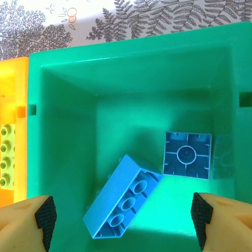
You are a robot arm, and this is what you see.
### Say how much deeper the lime brick seen at <7, 155> sits than the green bin seen at <36, 130>.
About 77 mm.

### Tell me the distance from the viewpoint to the spot at pixel <99, 205>.
Around 152 mm.

### How much depth separates the spot at pixel <63, 232> from the spot at pixel <103, 170>?
Estimated 50 mm.

### Tell me how far it is between the green bin seen at <36, 130> and the lime brick seen at <7, 155>.
Roughly 103 mm.

### Give me the range from the camera to the spot at pixel <159, 138>.
Roughly 173 mm from the viewpoint.

### What is the depth value of the spot at pixel <149, 188>?
Looks like 160 mm.

